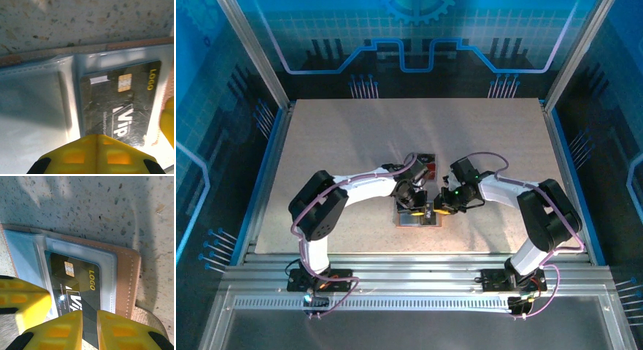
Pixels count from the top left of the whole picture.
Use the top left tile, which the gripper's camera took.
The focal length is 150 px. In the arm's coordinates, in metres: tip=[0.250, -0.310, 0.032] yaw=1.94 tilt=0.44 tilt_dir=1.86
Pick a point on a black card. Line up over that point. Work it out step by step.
Black card: pixel (125, 103)
Spot straight below the gripper: (92, 134)
Error right in the image ≈ 0.024 m
Error up in the image ≈ 0.018 m
Image right, in the arm's axes = (cos(yaw), sin(yaw)) = (cos(1.94), sin(1.94)) = (-0.361, 0.933)
Image up, in the arm's axes = (-sin(yaw), cos(yaw)) = (-0.933, -0.361)
Move = error right · image right + error up · image up = 0.024 · (-0.361, 0.933) + 0.018 · (-0.933, -0.361) = (-0.025, 0.016) m
Goal = tip + move = (0.250, -0.310) + (-0.025, 0.016) = (0.225, -0.294) m
Distance to move = √((-0.025)² + 0.016²) = 0.030 m
Lined up already (within 0.02 m)? 0.030 ≥ 0.02, so no
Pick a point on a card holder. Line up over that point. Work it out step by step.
Card holder: pixel (22, 111)
Spot straight below the gripper: (92, 134)
Error right in the image ≈ -0.035 m
Error up in the image ≈ 0.032 m
Image right, in the arm's axes = (cos(yaw), sin(yaw)) = (cos(1.94), sin(1.94)) = (-0.361, 0.933)
Image up, in the arm's axes = (-sin(yaw), cos(yaw)) = (-0.933, -0.361)
Move = error right · image right + error up · image up = -0.035 · (-0.361, 0.933) + 0.032 · (-0.933, -0.361) = (-0.017, -0.044) m
Goal = tip + move = (0.250, -0.310) + (-0.017, -0.044) = (0.233, -0.354) m
Distance to move = √((-0.017)² + (-0.044)²) = 0.047 m
Lined up already (within 0.02 m)? 0.047 ≥ 0.02, so no
